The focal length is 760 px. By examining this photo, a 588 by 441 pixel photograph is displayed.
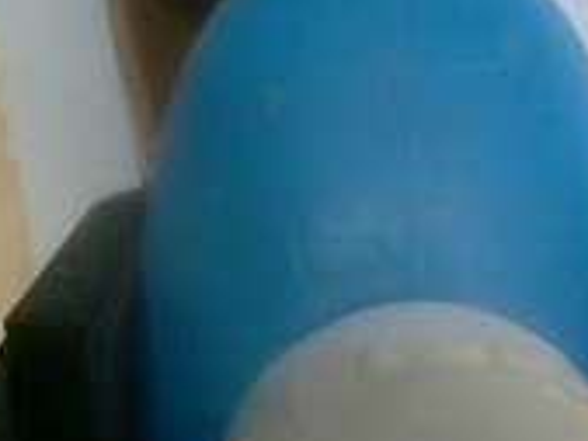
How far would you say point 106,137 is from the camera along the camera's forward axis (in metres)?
0.379

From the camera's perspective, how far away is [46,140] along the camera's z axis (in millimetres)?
385

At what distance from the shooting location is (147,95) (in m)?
0.207

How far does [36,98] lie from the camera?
38.2cm

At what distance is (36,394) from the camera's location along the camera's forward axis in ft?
0.240

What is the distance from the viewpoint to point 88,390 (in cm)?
7.3

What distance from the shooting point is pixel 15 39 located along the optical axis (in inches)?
14.92

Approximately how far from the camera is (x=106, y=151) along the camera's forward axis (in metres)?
0.380
